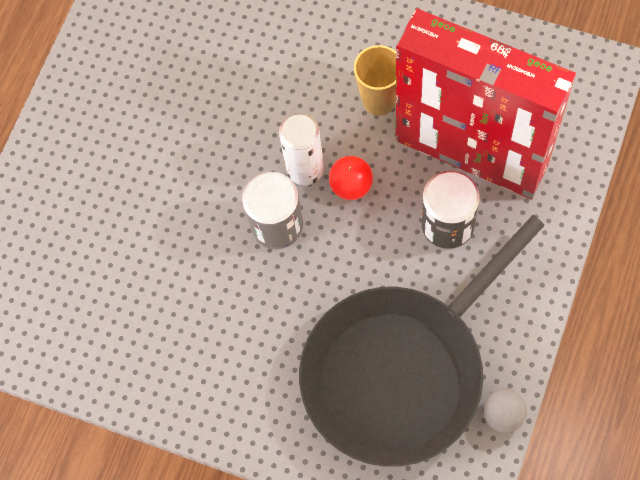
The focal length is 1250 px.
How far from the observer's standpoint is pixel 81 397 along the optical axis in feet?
5.517

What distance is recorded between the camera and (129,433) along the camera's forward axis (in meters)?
1.661

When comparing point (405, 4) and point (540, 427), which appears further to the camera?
point (540, 427)

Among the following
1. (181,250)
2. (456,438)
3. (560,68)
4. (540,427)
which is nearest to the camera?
(560,68)

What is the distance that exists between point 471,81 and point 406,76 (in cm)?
10.4

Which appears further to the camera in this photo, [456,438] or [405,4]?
[405,4]

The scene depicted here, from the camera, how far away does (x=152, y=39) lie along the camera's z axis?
1.859 m

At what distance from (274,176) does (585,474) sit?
1081 mm

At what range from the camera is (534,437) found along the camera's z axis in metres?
2.429

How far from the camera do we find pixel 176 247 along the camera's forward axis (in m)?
1.746

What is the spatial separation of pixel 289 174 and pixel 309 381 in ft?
0.984

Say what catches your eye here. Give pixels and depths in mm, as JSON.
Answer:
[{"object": "cup", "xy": [377, 74], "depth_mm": 1779}]

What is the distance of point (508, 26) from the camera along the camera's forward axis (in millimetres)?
1834

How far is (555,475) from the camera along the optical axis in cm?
240.2

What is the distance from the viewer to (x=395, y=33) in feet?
6.037

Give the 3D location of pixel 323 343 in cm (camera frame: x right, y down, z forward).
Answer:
(0.5, 13.8, 166.8)

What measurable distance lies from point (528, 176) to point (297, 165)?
1.023 ft

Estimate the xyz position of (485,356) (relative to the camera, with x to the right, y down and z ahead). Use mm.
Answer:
(222, 156, 1670)
